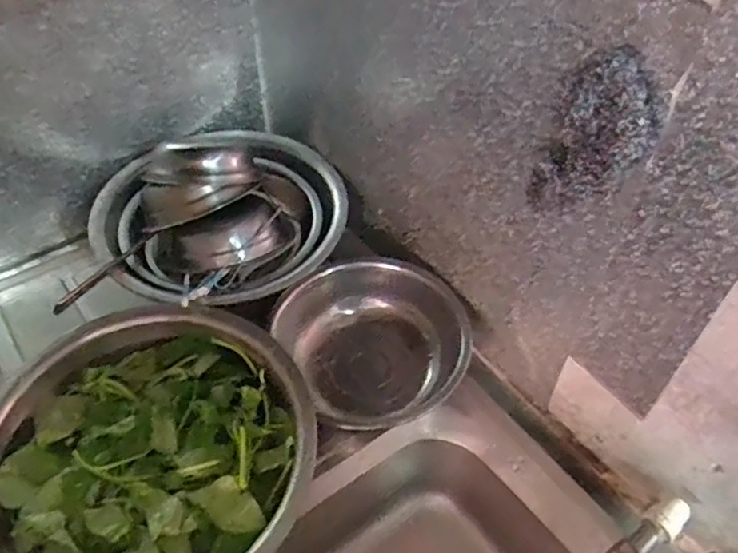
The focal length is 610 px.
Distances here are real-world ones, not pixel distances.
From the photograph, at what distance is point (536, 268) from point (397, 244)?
25.8 cm

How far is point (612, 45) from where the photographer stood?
443 millimetres

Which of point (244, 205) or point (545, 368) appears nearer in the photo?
point (545, 368)

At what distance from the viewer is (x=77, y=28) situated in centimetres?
76.7

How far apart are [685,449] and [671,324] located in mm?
135

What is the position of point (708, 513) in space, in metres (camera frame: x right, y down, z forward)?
(0.317, 0.222, 0.577)

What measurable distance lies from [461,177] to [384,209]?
18.8cm

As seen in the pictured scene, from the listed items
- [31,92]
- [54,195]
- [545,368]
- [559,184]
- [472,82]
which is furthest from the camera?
[54,195]

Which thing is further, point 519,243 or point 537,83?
point 519,243

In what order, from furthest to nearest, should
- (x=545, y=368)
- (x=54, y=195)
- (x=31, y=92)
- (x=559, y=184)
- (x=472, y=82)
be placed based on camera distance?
1. (x=54, y=195)
2. (x=31, y=92)
3. (x=545, y=368)
4. (x=472, y=82)
5. (x=559, y=184)

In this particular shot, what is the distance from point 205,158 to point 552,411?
21.45 inches

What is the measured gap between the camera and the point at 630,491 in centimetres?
66.7

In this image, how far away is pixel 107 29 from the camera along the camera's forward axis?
0.789 metres

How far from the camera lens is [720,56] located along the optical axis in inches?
15.13

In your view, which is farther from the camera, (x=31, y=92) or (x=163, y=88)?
(x=163, y=88)

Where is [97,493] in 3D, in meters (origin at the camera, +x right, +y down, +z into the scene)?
(-0.267, 0.214, 0.599)

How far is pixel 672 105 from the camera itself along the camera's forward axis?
1.399 feet

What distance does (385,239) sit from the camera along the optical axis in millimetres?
864

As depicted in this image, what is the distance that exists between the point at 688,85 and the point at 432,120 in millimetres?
296

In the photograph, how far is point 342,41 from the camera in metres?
0.758

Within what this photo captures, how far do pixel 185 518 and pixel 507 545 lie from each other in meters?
0.411

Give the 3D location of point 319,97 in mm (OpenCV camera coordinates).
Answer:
(-71, -256, 877)

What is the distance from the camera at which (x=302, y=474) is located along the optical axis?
59.5 cm
